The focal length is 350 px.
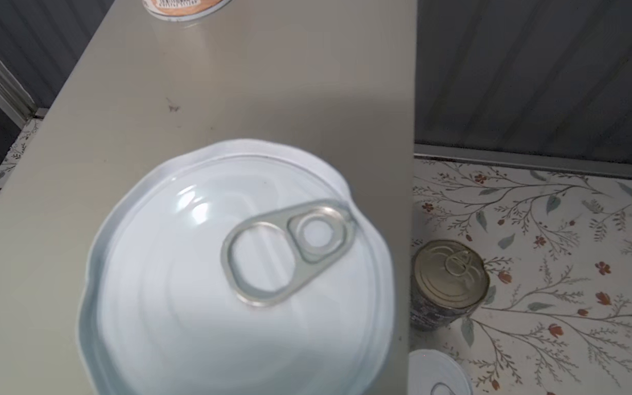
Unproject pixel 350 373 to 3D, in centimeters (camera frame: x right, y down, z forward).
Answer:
(0.7, 3.8, 8.2)

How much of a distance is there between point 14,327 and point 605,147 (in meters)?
0.750

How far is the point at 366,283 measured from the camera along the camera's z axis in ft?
0.313

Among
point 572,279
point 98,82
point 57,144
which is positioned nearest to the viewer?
point 57,144

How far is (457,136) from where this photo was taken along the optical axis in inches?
25.20

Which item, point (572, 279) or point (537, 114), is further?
point (537, 114)

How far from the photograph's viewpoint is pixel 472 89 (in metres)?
0.560

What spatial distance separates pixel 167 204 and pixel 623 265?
61.6cm

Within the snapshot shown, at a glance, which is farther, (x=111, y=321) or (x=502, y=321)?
(x=502, y=321)

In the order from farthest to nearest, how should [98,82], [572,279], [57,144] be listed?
[572,279]
[98,82]
[57,144]

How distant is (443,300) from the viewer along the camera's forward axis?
0.395 metres

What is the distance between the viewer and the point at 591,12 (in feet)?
1.524

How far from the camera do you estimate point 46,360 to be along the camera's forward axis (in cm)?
12.0

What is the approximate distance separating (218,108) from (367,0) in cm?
11.6

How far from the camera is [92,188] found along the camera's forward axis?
160mm

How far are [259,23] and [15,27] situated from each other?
603 millimetres

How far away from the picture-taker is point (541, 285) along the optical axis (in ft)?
1.706

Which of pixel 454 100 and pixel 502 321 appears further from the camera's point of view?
pixel 454 100

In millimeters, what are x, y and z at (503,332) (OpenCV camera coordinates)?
(226, 159, 487)

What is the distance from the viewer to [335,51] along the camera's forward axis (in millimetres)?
209

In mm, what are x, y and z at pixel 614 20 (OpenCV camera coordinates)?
(314, -179, 470)

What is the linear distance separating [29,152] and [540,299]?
0.577m

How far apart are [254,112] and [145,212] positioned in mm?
97
